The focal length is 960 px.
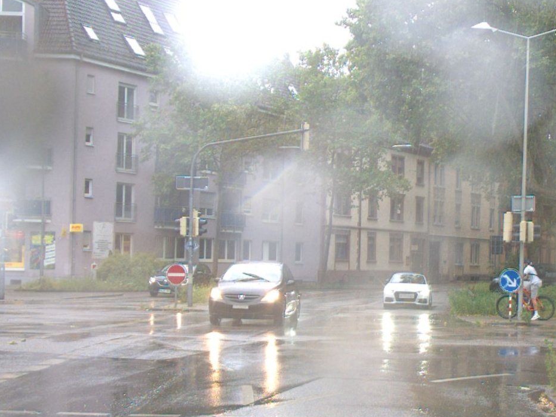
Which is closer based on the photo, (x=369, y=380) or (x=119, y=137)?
(x=369, y=380)

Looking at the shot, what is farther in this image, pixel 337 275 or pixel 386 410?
pixel 337 275

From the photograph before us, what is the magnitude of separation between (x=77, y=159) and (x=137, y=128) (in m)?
4.08

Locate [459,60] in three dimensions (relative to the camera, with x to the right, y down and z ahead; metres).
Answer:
(6.28, -4.93, 33.30)

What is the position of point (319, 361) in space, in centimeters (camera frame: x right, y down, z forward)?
(60, 211, 1393)

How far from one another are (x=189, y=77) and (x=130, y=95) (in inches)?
176

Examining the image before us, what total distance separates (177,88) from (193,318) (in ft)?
93.2

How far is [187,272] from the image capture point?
30.3 m

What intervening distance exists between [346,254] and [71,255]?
89.0ft

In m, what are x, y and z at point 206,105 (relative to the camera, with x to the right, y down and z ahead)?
(-3.89, -5.45, 54.98)

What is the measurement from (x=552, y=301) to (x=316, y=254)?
143 ft

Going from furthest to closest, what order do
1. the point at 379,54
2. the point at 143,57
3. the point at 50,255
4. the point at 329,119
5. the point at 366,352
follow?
1. the point at 329,119
2. the point at 143,57
3. the point at 50,255
4. the point at 379,54
5. the point at 366,352

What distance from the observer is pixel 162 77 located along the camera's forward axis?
5536 centimetres

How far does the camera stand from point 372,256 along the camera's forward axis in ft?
260

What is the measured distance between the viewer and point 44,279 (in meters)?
46.5

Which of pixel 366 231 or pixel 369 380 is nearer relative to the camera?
pixel 369 380

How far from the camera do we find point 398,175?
68.5 m

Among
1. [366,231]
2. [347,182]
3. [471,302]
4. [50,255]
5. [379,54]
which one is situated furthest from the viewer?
[366,231]

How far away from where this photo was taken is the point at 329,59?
211 feet

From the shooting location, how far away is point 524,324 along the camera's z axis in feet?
86.8

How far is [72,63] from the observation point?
5500cm

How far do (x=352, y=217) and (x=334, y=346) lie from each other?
197 feet

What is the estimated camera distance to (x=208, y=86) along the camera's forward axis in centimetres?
5282
